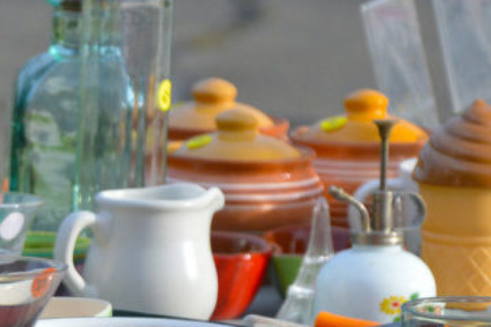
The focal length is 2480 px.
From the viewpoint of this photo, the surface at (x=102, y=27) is 1.9 m away.
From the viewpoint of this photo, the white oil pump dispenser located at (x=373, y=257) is 1.8 m away.
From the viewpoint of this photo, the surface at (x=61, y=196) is 2.1 m away.
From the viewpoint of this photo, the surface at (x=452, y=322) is 1.4 m away.
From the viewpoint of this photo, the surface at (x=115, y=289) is 1.8 m away.
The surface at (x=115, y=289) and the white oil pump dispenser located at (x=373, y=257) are 0.2 m apart.
